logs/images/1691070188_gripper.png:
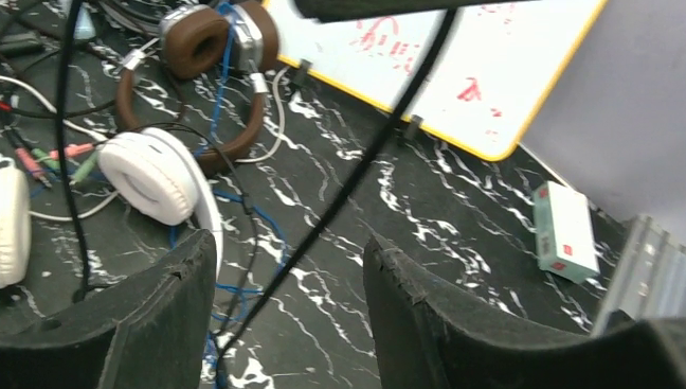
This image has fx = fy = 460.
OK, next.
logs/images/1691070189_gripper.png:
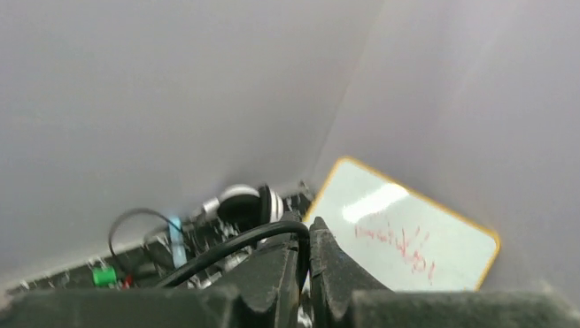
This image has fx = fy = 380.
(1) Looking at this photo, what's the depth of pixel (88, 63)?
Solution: Around 0.525 m
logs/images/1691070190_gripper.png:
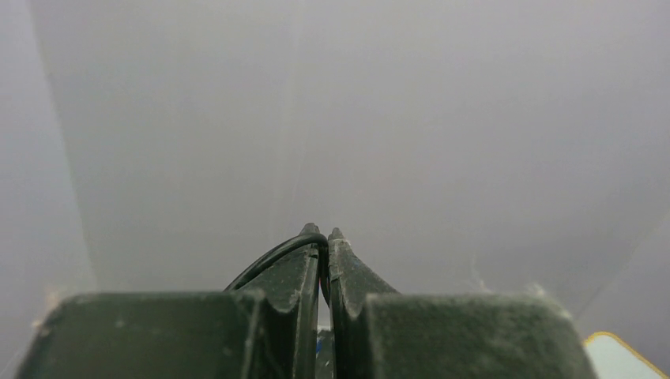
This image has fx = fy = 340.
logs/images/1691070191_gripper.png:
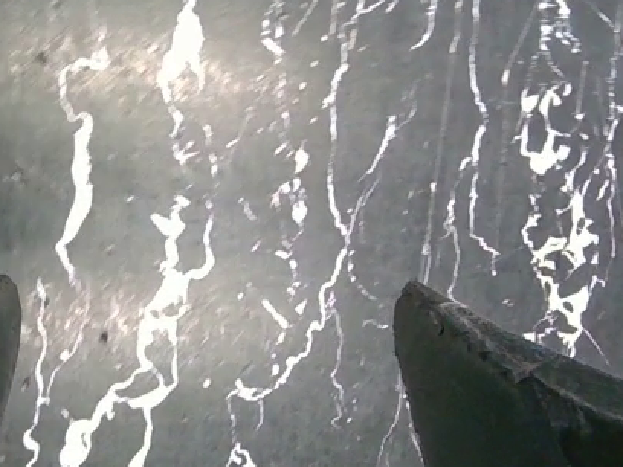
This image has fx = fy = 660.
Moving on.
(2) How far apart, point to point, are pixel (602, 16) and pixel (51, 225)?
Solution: Around 0.283 m
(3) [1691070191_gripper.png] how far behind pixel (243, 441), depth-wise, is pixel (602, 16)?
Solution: Around 0.055 m
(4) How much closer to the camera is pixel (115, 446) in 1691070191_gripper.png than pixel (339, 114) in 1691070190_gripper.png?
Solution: 0.343 m
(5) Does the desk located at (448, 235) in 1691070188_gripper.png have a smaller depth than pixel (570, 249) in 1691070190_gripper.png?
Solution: Yes
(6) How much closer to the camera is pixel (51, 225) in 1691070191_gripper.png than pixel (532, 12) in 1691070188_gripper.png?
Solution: 0.305 m
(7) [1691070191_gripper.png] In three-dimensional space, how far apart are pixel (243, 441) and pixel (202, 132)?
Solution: Around 0.136 m
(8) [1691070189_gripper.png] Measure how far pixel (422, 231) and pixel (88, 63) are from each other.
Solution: Around 0.619 m
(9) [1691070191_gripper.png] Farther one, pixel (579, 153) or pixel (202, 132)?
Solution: Pixel (579, 153)
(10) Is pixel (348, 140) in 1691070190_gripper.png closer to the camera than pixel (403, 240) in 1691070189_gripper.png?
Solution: Yes
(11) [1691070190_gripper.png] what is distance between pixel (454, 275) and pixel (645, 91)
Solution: Around 0.504 m
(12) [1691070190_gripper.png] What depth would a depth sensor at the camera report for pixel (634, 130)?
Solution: Around 0.636 m
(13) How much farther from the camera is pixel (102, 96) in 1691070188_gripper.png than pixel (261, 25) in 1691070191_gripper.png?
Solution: 0.183 m
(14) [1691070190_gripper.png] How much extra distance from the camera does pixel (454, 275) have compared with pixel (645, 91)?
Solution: Around 0.206 m
